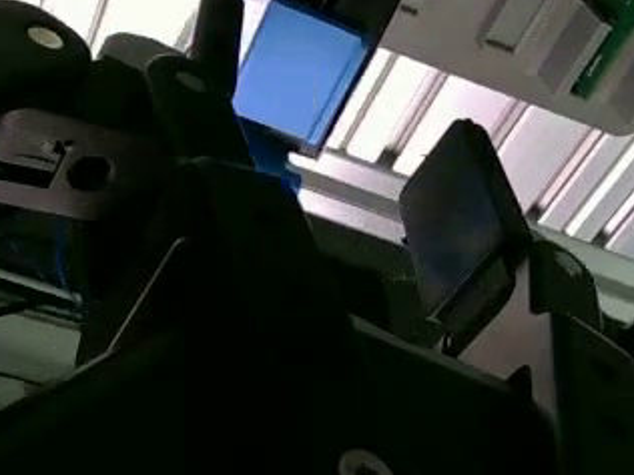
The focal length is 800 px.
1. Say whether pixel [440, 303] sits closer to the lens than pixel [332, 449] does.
Nope
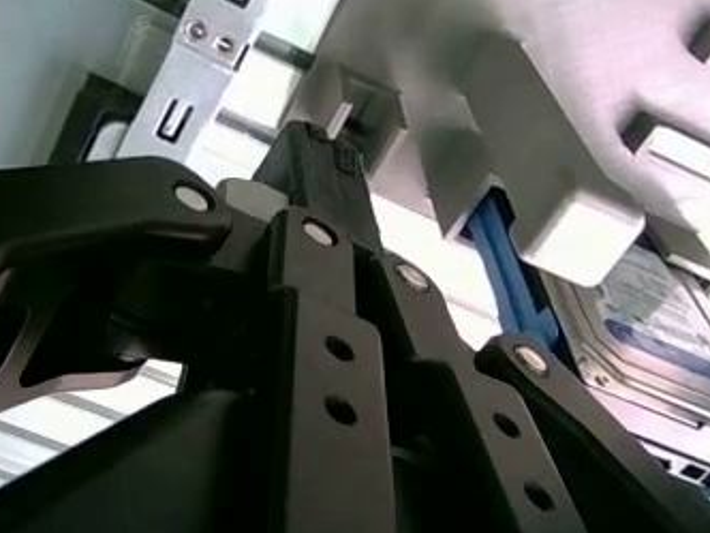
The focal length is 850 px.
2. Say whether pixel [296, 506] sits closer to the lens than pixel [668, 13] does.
Yep
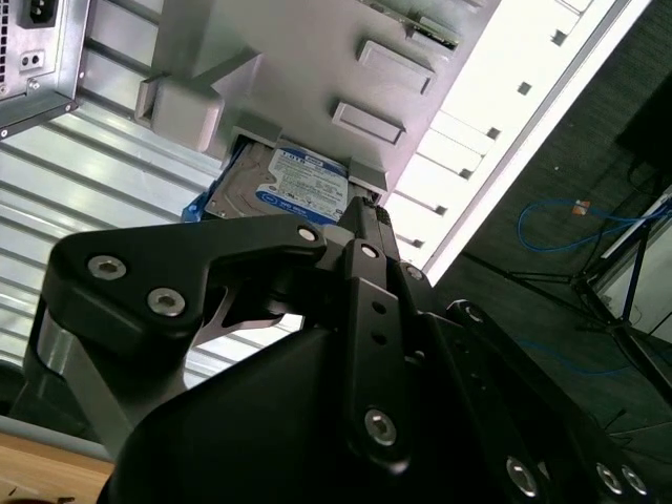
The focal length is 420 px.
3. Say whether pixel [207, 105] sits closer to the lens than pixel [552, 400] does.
Nope
